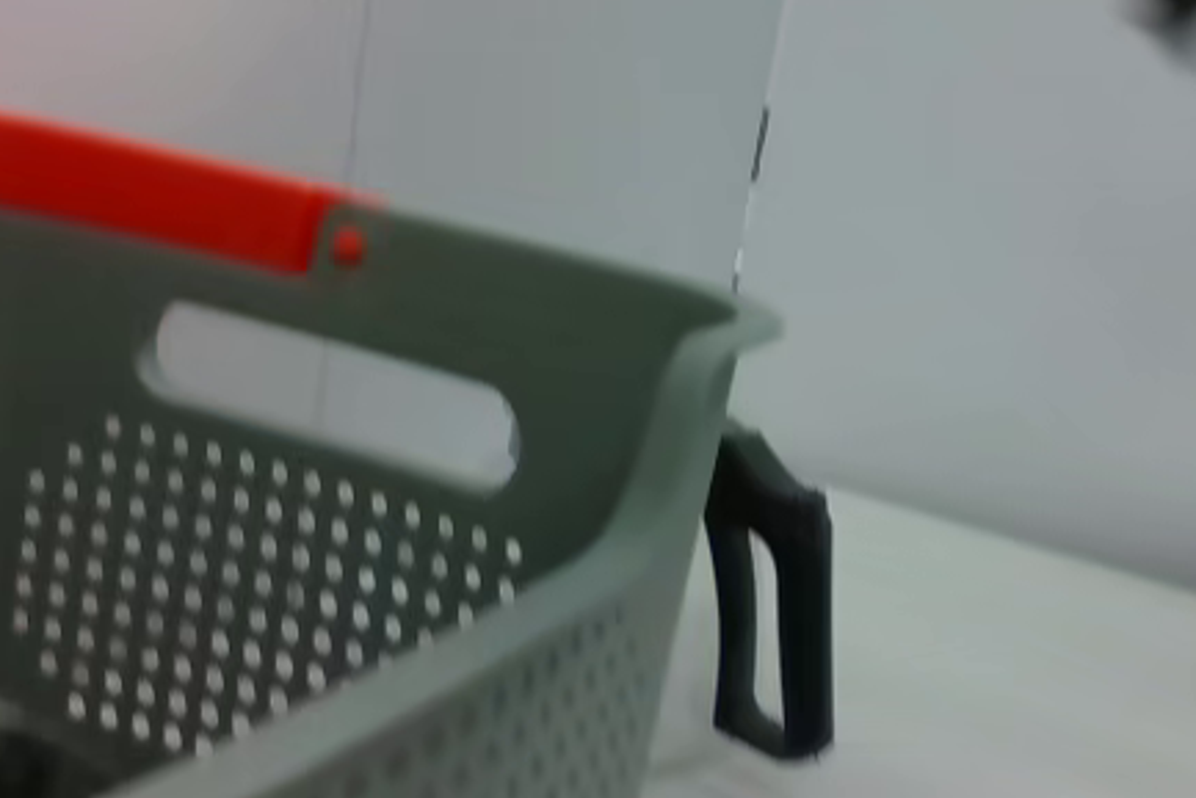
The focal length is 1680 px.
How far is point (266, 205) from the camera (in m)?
0.423
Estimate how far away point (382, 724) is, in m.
0.217
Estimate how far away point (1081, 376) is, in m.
0.915
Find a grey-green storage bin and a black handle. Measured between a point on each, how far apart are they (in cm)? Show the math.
Grey-green storage bin: pixel (283, 733), depth ~ 20.6 cm
Black handle: pixel (760, 501), depth ~ 53.5 cm
Gap in the image plane ~ 8.2 cm
Depth gap = 53.5 - 20.6 = 32.9 cm
Total distance = sqrt(gap in the image plane**2 + depth gap**2) = sqrt(8.2**2 + 32.9**2) = 33.9 cm
